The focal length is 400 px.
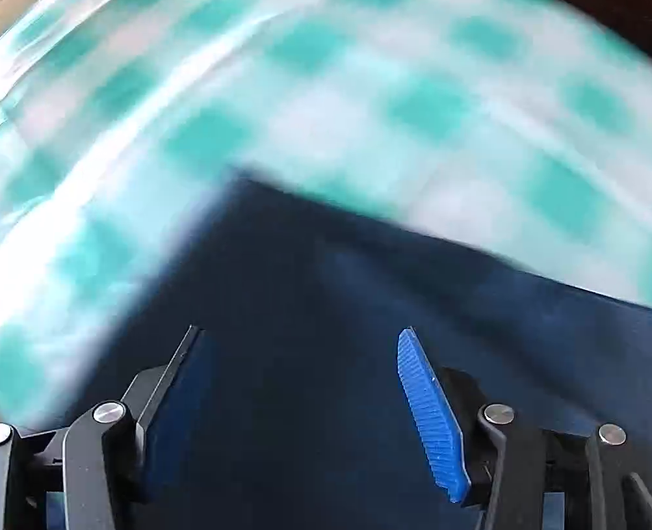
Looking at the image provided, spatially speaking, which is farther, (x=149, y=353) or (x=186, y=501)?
(x=149, y=353)

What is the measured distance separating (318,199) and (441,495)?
178mm

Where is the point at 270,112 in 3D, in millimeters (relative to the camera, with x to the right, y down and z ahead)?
(-38, -107, 267)

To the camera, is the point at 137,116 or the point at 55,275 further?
the point at 137,116

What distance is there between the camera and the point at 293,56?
28.5cm

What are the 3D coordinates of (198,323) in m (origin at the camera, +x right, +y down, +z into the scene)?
(-0.070, 0.033, 0.214)

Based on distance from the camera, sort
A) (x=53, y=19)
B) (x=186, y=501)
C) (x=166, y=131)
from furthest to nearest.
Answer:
(x=53, y=19) > (x=166, y=131) > (x=186, y=501)

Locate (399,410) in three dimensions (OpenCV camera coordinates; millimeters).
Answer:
(38, 75, 195)

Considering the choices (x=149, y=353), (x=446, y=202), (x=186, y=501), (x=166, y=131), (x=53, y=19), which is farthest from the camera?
(x=53, y=19)

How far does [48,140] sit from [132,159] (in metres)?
0.10

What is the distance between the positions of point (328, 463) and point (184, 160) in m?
0.21

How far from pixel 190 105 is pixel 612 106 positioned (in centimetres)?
35.2

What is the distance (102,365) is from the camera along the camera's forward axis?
0.696 feet

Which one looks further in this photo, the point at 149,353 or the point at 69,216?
the point at 69,216

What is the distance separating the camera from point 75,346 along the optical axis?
219mm

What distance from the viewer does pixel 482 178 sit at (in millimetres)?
241

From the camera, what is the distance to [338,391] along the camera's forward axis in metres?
0.20

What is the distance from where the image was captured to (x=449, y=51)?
280mm

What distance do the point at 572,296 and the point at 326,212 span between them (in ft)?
0.50

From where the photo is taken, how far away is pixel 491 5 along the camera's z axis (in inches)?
11.91

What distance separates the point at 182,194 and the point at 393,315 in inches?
6.03

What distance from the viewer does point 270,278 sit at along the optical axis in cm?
21.6

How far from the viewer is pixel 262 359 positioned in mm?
205
